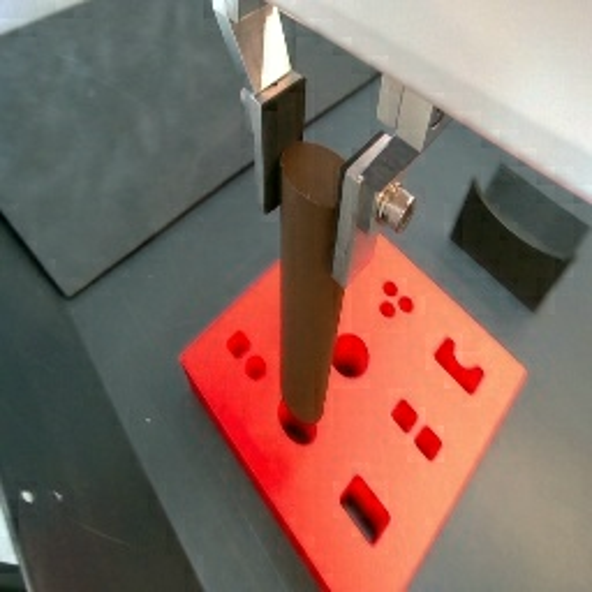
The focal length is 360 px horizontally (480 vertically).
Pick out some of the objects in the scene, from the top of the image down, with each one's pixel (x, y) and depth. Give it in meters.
- dark gray flat panel: [119, 116]; 0.425 m
- black curved block: [512, 230]; 0.399 m
- red block with holes: [417, 391]; 0.321 m
- dark gray flat panel: [84, 514]; 0.234 m
- dark gray flat panel: [523, 521]; 0.319 m

